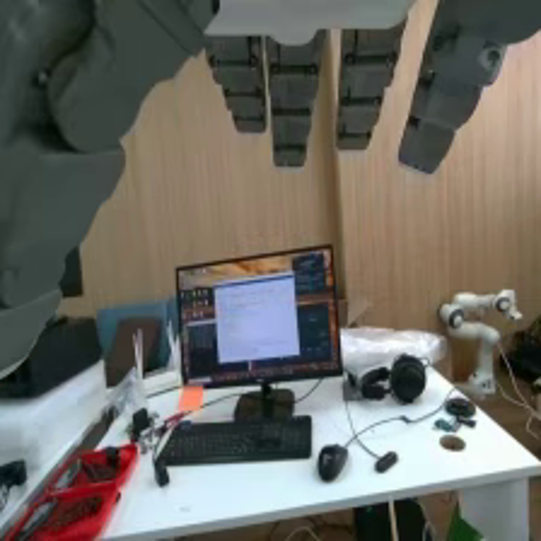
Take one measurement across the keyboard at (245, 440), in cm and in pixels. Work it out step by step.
Actual span ≈ 42.7 cm
Endpoints: (164, 446), (309, 437)
Span in pixels = √((309 - 164)² + (446 - 437)²) = 145 px
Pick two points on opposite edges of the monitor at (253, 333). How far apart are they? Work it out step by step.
Actual span ≈ 51.3 cm
Endpoints: (182, 339), (336, 328)
Span in pixels = √((336 - 182)² + (339 - 328)²) = 154 px
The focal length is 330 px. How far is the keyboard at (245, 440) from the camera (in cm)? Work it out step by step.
Distance from the camera = focal length · actual span / span in pixels = 330 · 42.7 / 145 = 97.2 cm
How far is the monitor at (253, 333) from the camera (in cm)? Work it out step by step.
Distance from the camera = focal length · actual span / span in pixels = 330 · 51.3 / 154 = 109.9 cm
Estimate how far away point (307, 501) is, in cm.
74.0
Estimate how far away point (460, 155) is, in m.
2.534
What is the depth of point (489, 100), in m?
2.523
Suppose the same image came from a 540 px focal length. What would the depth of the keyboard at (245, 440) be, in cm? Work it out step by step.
Distance from the camera = focal length · actual span / span in pixels = 540 · 42.7 / 145 = 159.0 cm
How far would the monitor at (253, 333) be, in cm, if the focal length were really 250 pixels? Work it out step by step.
Distance from the camera = focal length · actual span / span in pixels = 250 · 51.3 / 154 = 83.3 cm
